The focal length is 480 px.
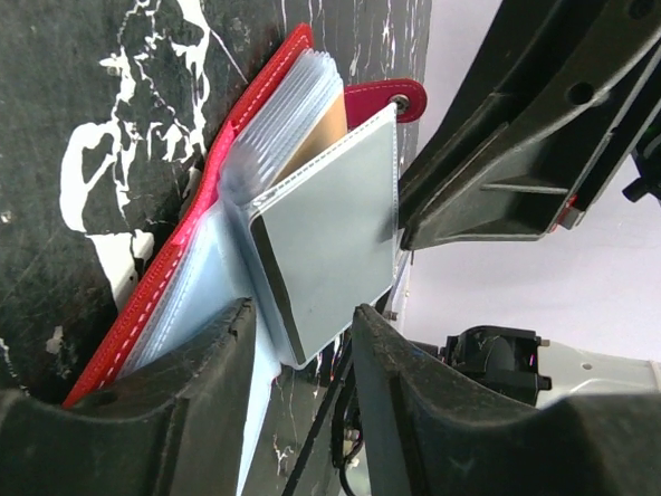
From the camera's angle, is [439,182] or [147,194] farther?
[439,182]

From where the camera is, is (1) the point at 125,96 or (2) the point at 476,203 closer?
(1) the point at 125,96

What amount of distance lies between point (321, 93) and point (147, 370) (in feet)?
0.321

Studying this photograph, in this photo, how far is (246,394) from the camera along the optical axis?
0.125 meters

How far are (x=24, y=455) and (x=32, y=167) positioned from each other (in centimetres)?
5.7

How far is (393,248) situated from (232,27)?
9.9 centimetres

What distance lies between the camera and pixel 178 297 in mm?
110

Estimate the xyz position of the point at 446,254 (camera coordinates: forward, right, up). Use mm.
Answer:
(701, 165, -9)

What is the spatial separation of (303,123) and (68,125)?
2.85 inches

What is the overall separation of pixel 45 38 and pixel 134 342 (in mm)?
59

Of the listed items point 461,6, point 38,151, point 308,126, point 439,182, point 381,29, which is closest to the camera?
point 38,151

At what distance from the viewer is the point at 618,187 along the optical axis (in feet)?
1.911

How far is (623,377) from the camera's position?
38.7cm

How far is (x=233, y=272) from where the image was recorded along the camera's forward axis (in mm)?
138

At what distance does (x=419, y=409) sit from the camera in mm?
68

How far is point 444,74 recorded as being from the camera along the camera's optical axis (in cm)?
57.4

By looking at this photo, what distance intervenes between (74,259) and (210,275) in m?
0.041

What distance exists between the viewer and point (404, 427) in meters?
0.067

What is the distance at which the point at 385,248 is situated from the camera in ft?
0.608

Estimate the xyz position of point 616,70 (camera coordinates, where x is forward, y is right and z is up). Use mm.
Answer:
(172, 99, 61)

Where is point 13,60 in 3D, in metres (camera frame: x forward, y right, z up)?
(0.069, -0.047, 0.028)

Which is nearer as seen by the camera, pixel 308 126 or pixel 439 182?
pixel 308 126

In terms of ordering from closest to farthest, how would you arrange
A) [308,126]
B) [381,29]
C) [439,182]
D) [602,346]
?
[308,126], [439,182], [381,29], [602,346]
